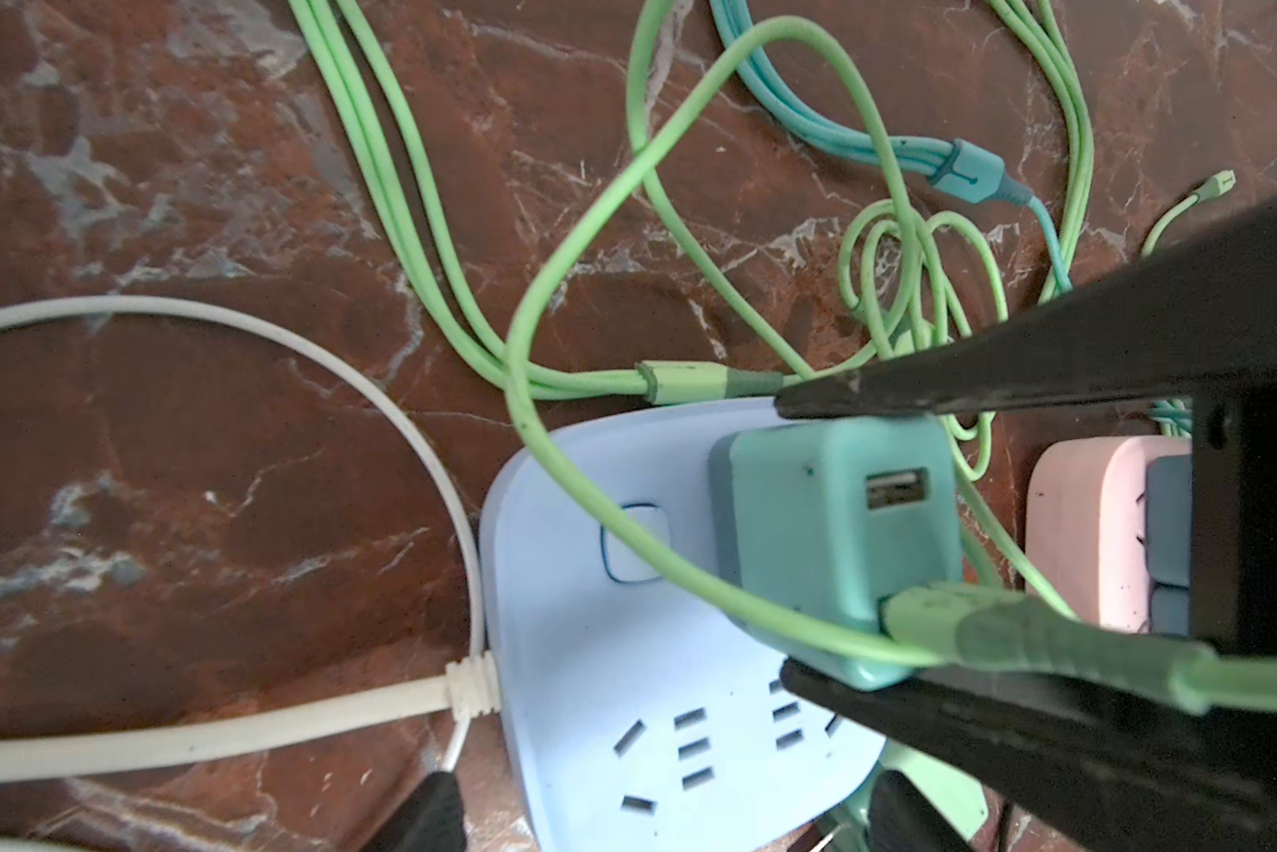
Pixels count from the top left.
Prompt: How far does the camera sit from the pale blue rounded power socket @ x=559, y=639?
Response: 11.7 centimeters

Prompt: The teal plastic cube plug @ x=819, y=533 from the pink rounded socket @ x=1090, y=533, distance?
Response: 15.9 centimeters

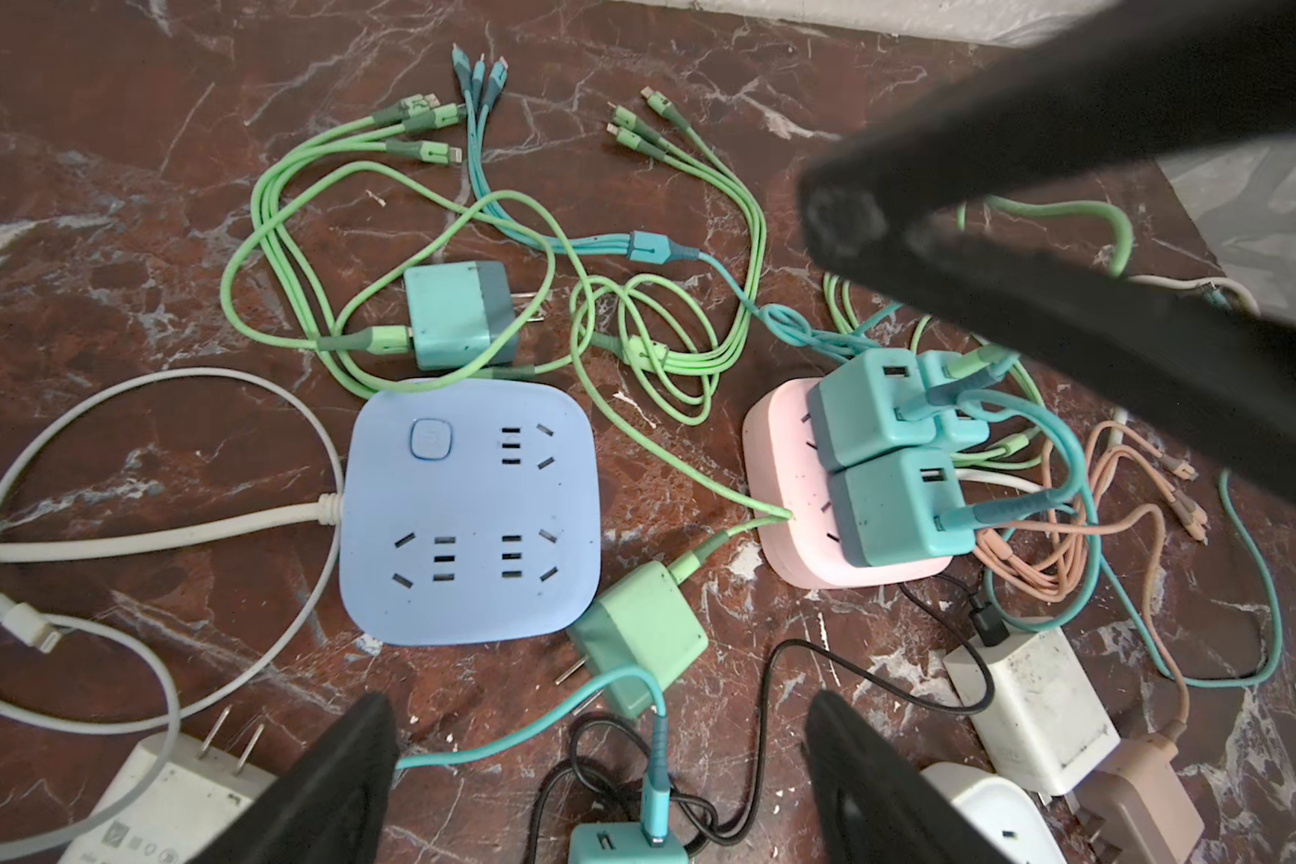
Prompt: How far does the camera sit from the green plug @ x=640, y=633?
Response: 20.3 centimeters

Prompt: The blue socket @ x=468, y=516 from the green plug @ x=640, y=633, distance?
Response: 8.1 centimeters

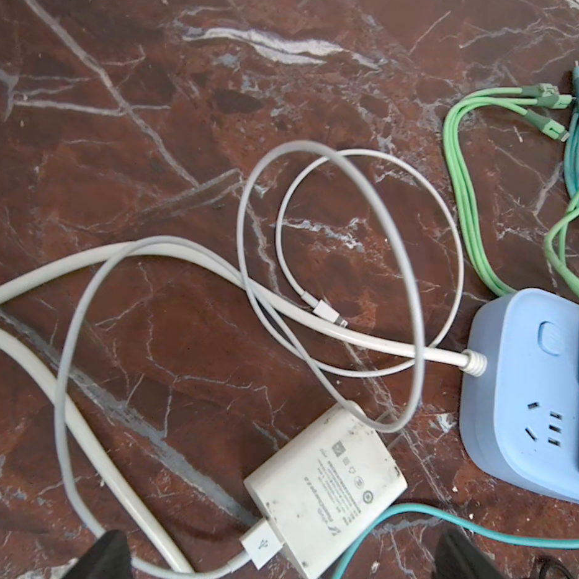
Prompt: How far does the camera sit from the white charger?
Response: 17.7 centimeters

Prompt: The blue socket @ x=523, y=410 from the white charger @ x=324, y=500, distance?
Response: 11.2 centimeters

